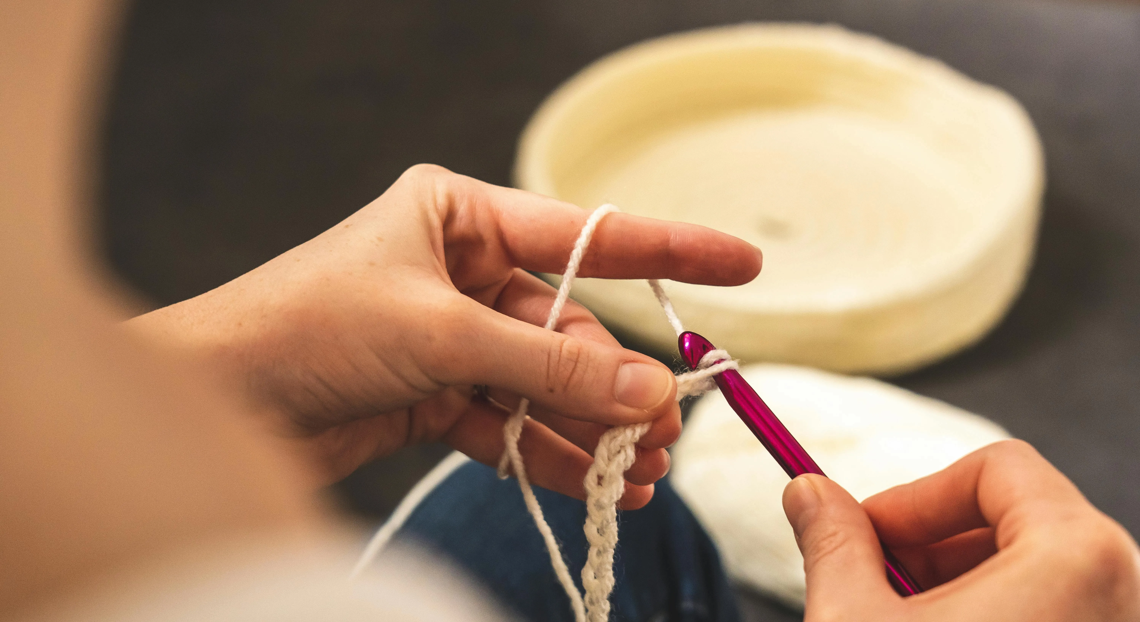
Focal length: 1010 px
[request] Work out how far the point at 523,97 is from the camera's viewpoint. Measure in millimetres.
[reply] approximately 722 millimetres
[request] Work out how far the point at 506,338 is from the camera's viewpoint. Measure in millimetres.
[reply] approximately 240 millimetres
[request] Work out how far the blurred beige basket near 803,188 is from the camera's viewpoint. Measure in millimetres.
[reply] approximately 612 millimetres
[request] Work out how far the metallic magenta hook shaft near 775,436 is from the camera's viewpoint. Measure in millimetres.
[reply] approximately 254 millimetres
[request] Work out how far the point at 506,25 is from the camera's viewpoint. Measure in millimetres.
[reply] approximately 788 millimetres
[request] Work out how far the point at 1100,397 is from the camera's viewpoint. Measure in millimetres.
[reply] approximately 510 millimetres
